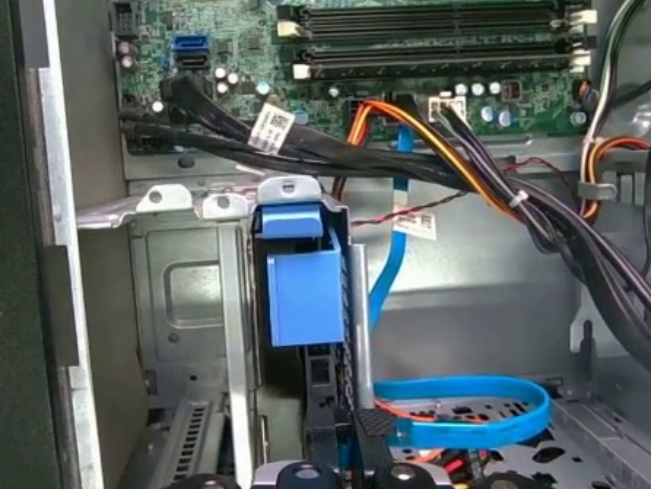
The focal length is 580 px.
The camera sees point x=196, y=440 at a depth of 11 in.
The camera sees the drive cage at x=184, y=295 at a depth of 12 in.
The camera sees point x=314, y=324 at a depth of 7 in.
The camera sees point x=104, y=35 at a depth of 10 in.
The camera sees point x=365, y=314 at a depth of 7 in.
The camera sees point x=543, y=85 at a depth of 12 in.
